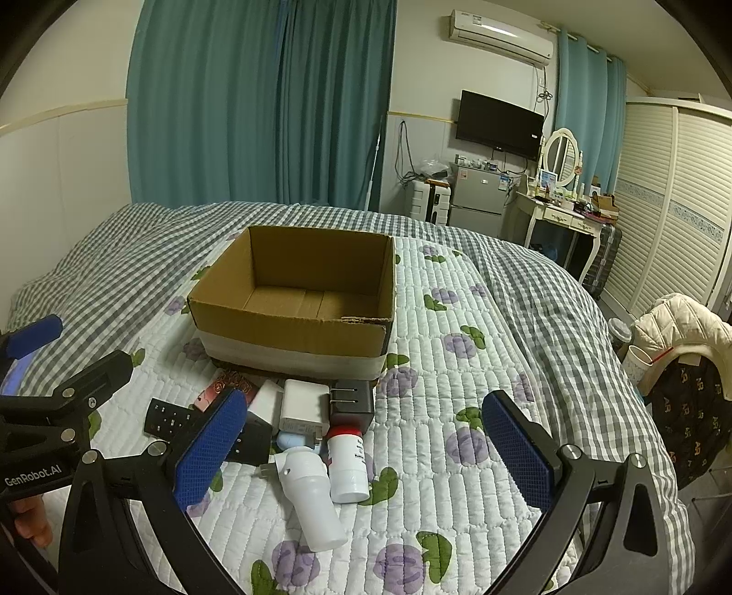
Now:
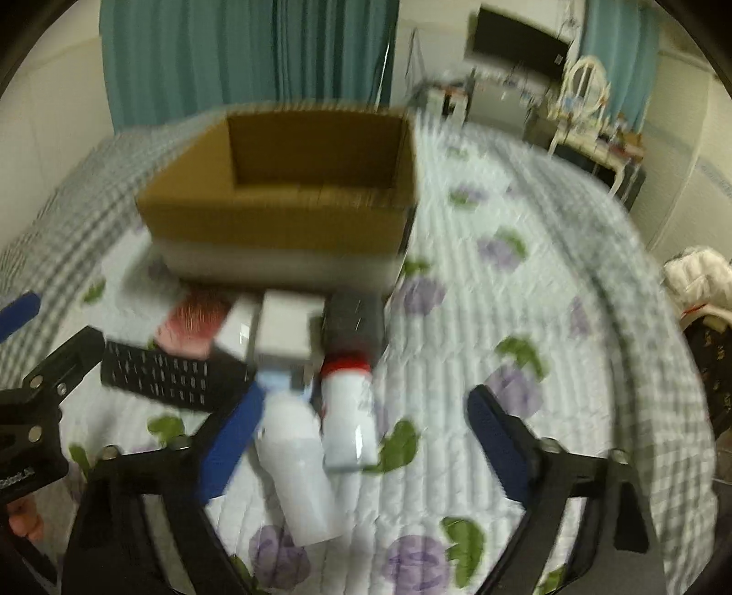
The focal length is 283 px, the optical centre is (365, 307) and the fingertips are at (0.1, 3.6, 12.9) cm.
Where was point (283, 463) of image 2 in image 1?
[300, 493]
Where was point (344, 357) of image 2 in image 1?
[343, 426]
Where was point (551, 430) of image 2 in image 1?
[499, 471]
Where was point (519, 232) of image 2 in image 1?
[478, 328]
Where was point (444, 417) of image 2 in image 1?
[416, 466]
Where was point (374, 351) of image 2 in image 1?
[365, 423]
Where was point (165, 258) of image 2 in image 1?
[204, 345]
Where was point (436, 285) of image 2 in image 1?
[411, 373]
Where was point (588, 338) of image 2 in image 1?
[530, 403]
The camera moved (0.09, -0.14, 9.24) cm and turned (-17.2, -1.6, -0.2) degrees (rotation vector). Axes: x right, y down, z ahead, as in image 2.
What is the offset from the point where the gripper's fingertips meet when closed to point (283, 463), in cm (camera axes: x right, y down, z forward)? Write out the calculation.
In image 1: (300, 493)
Lens distortion: too large to triangulate
Estimated depth: about 14.3 cm
Right of the camera: about -4.8 cm
Down from the camera: about 9.2 cm
From the fingertips = (right, down, depth) - fingertips = (-4.8, 9.2, 14.3) - (0.1, 3.6, 12.9) = (-4.9, 5.6, 1.4) cm
Would the fingertips close on that exact spot? no
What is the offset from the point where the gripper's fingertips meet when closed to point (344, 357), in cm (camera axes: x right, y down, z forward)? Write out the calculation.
In image 1: (343, 426)
Lens distortion: too large to triangulate
Estimated depth: about 19.2 cm
Right of the camera = (x - centre x) * depth / focal length = (344 - 365) * 19.2 / 283 = -1.4 cm
Down from the camera = (y - centre y) * depth / focal length = (357 - 307) * 19.2 / 283 = 3.4 cm
From the fingertips = (right, down, depth) - fingertips = (-1.4, 3.4, 19.2) - (0.1, 3.6, 12.9) = (-1.5, -0.2, 6.3) cm
Would the fingertips close on that exact spot? no
